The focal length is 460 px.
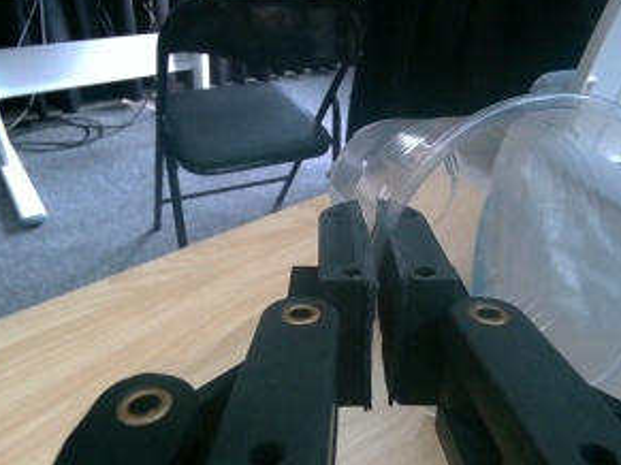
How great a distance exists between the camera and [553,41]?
3.981 ft

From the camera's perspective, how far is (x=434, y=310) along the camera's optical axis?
0.080 meters

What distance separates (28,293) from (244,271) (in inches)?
38.99

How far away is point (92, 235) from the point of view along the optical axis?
1400 mm

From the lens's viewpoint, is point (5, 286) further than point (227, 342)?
Yes

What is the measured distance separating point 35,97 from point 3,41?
24.5 cm

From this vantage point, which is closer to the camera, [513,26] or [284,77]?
[513,26]

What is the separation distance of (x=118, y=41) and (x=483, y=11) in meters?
1.215

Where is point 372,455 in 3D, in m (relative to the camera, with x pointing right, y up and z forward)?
(0.046, -0.164, 0.341)

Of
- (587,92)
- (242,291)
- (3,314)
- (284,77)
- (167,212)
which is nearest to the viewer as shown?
(587,92)

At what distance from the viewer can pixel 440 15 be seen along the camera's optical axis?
1.368m

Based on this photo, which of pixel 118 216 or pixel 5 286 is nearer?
pixel 5 286

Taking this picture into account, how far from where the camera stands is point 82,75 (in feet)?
5.300

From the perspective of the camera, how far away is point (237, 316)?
0.433 meters

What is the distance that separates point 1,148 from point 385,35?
1.292 meters

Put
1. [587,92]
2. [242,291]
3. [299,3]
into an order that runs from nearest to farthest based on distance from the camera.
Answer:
1. [587,92]
2. [242,291]
3. [299,3]

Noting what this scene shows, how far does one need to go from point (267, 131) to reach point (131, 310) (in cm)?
71.6

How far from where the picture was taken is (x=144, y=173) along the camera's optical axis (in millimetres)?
1676

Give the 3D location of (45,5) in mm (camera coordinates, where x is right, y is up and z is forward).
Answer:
(-932, 803, 1641)

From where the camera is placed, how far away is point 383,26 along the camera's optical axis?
4.502ft

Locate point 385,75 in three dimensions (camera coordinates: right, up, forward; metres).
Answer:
(0.240, 0.503, 1.471)

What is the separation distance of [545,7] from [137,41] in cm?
132.7

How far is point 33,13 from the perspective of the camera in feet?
5.350
